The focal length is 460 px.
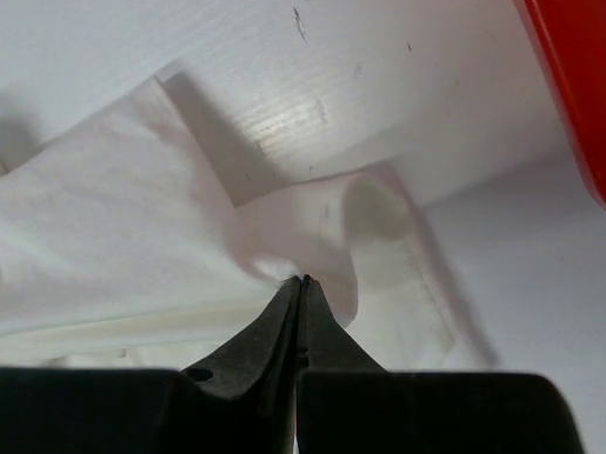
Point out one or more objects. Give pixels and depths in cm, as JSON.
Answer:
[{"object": "t-shirt", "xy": [85, 236], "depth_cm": 20.5}]

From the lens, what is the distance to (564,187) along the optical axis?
0.544 feet

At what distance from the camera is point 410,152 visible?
178 mm

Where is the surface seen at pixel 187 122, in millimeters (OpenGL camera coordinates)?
(-49, 44, -200)

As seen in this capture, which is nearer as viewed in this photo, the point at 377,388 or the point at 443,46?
the point at 377,388

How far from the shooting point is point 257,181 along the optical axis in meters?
0.199

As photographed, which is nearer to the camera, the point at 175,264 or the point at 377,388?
the point at 377,388

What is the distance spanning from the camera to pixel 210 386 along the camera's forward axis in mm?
68

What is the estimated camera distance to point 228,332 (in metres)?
0.200

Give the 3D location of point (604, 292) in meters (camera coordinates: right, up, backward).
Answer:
(0.116, -0.025, -0.172)

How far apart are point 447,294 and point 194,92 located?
0.134 meters

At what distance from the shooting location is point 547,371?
187 millimetres

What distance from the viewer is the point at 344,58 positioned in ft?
0.575

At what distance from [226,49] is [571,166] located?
0.455 feet

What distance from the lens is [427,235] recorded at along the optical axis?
18.4 centimetres

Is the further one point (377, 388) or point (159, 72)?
point (159, 72)

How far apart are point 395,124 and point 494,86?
1.47 inches
